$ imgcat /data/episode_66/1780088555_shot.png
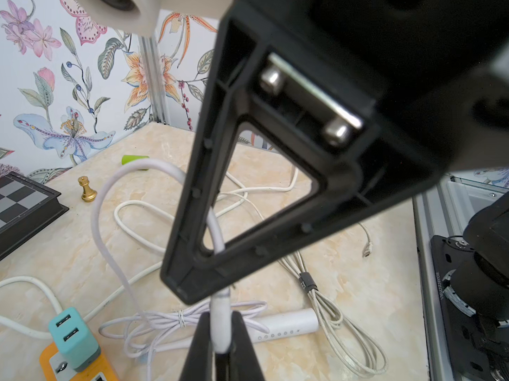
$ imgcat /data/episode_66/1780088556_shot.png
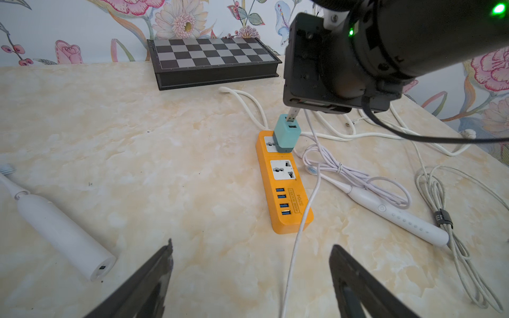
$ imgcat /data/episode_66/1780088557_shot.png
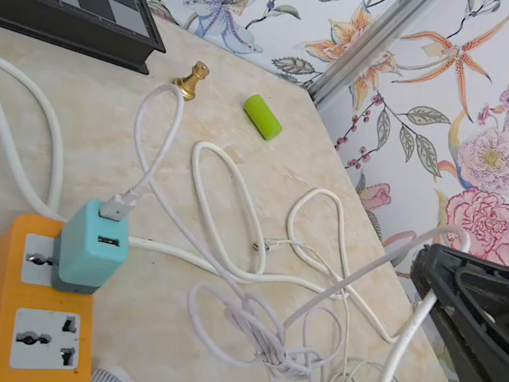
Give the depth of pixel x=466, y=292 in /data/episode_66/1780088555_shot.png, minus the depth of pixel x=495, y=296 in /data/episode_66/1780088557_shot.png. 175 millimetres
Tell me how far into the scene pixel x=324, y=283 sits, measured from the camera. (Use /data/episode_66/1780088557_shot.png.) ~542 millimetres
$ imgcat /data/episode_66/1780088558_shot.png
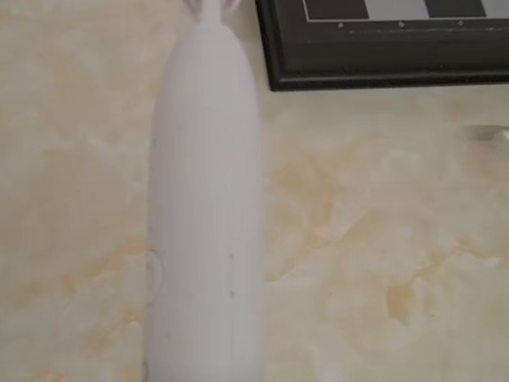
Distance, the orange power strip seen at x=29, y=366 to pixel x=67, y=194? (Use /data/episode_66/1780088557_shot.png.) ~151 millimetres
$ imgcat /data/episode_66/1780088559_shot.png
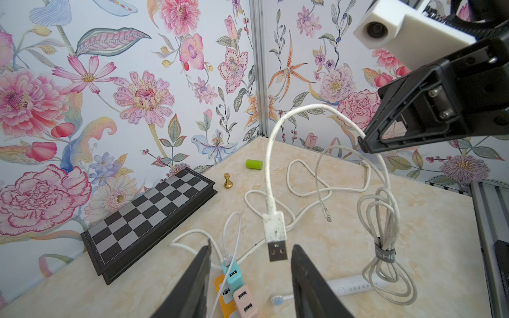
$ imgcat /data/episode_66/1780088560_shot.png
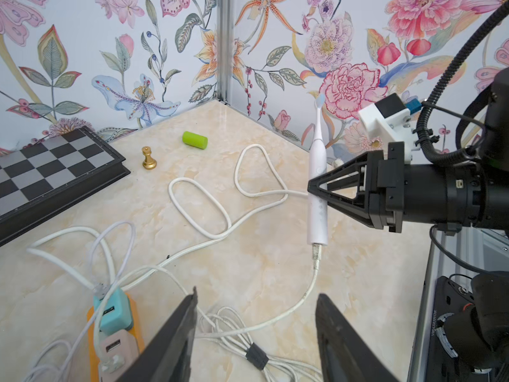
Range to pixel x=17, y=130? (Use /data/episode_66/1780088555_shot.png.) ~421 millimetres
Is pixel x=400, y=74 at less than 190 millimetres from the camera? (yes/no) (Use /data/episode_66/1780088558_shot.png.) no
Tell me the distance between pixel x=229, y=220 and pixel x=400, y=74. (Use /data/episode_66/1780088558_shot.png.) ~256 millimetres
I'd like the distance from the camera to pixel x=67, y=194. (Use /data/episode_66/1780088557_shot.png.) ~395 millimetres
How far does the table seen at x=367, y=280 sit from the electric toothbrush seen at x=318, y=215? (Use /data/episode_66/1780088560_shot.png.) ~212 millimetres
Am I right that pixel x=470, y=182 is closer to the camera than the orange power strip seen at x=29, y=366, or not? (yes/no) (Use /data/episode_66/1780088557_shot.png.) no
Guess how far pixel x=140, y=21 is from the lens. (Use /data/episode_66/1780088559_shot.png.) ~443 millimetres
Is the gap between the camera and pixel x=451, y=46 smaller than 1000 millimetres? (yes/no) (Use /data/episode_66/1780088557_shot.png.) yes
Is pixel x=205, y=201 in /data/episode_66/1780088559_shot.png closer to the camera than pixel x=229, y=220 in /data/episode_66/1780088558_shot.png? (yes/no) no
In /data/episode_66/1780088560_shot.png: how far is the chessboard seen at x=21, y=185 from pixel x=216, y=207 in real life ~332 millimetres
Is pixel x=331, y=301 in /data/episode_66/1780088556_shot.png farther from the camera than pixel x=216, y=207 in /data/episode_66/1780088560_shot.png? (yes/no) no
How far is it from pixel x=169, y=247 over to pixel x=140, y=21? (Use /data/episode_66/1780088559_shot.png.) ~528 millimetres
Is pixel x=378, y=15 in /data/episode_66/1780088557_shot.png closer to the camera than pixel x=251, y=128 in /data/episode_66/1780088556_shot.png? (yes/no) no
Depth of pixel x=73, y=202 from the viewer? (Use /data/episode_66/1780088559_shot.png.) ~425 millimetres
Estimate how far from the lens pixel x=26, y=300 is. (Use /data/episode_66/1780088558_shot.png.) ~214 millimetres
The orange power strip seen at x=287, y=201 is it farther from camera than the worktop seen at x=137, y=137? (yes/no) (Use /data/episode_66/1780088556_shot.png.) no
